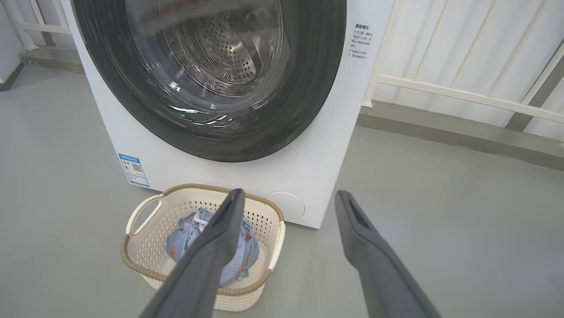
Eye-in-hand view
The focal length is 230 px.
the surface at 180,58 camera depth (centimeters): 45.9
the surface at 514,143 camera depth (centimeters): 105.1
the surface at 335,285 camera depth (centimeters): 50.2
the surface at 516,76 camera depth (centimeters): 99.9
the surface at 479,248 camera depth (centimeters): 61.8
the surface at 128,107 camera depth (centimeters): 45.6
